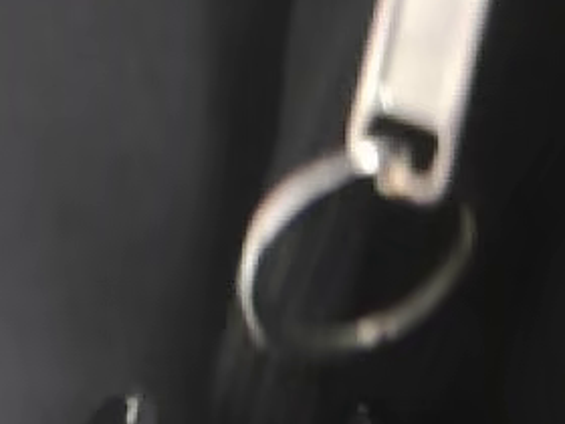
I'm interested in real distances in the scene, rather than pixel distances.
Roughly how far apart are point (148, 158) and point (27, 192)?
0.018m

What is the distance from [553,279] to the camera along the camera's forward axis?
102 millimetres

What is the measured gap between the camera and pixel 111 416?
0.108 m

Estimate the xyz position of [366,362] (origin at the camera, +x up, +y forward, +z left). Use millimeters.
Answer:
(-16, 104, -9)

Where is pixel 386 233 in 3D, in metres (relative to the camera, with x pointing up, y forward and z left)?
(-0.002, 0.094, -0.010)

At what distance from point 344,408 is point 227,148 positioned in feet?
0.102

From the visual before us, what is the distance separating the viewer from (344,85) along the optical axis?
0.088 m

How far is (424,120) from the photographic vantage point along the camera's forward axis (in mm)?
84

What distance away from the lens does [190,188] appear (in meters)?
0.113

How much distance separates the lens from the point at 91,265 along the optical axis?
0.396 ft

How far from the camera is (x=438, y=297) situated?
0.101m

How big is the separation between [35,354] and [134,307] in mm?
17

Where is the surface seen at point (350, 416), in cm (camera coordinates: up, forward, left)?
(-2.3, 11.1, -0.7)

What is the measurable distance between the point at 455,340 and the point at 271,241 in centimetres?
2.6

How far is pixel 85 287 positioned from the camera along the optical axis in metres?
0.122

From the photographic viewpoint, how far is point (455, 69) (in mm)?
83
